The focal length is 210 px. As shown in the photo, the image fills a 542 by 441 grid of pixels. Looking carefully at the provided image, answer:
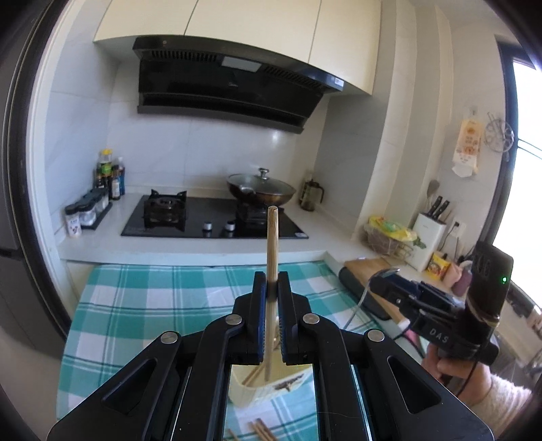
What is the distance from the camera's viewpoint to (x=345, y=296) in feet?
2.141

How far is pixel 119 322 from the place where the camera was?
1.224 ft

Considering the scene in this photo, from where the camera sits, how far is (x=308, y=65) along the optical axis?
2.187 feet

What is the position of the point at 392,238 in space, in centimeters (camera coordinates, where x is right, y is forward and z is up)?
(55.3, 82.5, -6.1)

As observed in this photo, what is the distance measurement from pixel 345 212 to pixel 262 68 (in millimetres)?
798

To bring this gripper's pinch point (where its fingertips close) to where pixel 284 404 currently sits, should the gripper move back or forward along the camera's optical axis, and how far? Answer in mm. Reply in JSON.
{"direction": "forward", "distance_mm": 172}

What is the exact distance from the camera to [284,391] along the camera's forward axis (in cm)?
30.7

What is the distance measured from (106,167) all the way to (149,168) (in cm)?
25.2

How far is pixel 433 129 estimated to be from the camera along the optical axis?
2.211ft

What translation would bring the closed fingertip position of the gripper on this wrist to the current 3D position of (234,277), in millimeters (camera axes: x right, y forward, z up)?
(-109, 519, -133)

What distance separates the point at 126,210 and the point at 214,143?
0.571m

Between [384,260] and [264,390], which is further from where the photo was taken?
[384,260]

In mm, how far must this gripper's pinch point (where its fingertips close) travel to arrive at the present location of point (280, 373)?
243

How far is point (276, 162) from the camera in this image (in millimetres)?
1206

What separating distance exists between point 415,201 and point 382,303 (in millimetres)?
569

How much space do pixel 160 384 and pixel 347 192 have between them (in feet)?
3.590

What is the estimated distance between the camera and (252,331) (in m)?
0.072

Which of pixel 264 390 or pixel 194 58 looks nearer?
pixel 264 390

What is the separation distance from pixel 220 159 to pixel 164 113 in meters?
0.403

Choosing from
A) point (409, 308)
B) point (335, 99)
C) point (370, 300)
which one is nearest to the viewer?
point (409, 308)

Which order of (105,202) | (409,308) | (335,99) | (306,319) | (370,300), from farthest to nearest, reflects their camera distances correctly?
(335,99)
(105,202)
(370,300)
(409,308)
(306,319)

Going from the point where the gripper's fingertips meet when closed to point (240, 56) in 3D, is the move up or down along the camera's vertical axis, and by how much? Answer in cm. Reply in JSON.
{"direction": "up", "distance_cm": 65.0}

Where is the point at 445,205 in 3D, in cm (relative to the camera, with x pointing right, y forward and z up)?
(78.4, 68.4, 8.4)

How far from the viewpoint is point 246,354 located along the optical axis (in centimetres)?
6.3

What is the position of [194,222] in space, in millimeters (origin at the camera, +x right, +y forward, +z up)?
(-303, 812, 11)

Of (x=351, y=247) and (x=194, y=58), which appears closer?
(x=194, y=58)

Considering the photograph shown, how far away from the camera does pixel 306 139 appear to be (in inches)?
47.35
